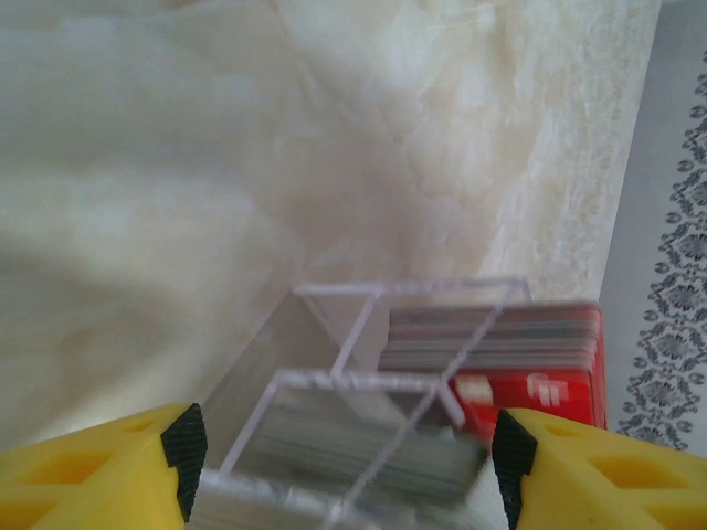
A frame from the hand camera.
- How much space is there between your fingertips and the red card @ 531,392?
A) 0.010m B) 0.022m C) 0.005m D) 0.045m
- D)
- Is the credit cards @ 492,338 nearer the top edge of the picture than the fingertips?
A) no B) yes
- B)
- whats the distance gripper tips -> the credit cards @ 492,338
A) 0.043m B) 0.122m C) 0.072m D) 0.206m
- A)
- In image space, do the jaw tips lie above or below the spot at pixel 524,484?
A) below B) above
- B)
